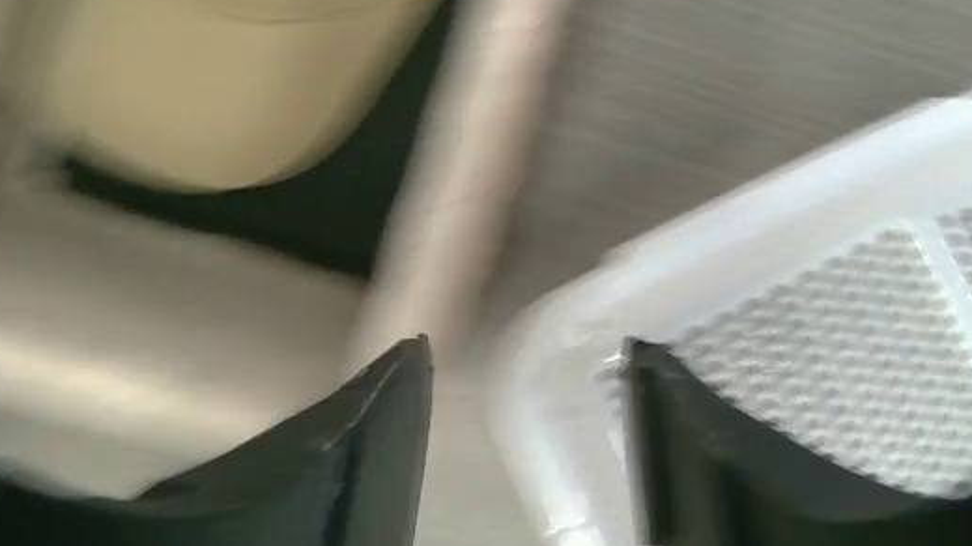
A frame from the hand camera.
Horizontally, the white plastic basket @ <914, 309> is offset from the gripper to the right.
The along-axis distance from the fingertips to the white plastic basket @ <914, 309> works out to one hundred forty-two millimetres.
